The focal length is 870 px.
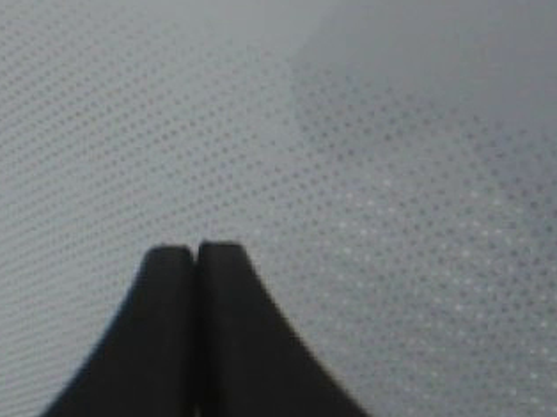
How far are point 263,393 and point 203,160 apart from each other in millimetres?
77

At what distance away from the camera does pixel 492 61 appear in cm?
12.8

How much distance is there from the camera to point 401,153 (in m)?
0.141

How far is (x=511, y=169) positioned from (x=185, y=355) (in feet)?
0.212

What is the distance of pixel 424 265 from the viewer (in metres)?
0.151

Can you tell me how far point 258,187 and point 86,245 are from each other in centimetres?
4.6

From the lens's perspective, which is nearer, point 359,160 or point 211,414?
point 211,414

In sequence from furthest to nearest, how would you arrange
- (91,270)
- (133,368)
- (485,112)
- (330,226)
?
1. (91,270)
2. (330,226)
3. (485,112)
4. (133,368)

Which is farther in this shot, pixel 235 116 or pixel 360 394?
pixel 360 394

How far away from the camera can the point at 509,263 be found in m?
0.145

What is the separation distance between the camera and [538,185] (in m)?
0.136

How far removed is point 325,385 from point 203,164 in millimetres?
76

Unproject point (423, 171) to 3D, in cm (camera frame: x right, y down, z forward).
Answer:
(2.3, -0.6, 14.2)

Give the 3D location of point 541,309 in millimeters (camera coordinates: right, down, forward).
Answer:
(41, 15, 147)

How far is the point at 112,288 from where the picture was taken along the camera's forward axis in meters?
0.184

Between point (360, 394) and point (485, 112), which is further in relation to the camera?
point (360, 394)

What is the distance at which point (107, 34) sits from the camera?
0.150m

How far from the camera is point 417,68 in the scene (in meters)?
0.133

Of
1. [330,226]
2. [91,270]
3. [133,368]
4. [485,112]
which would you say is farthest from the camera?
[91,270]

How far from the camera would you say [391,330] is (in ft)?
0.529

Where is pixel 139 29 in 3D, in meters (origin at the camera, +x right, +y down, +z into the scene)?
(-0.024, -0.031, 0.147)

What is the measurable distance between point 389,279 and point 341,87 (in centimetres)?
3.6

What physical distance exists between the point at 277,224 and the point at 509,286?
3.9 centimetres
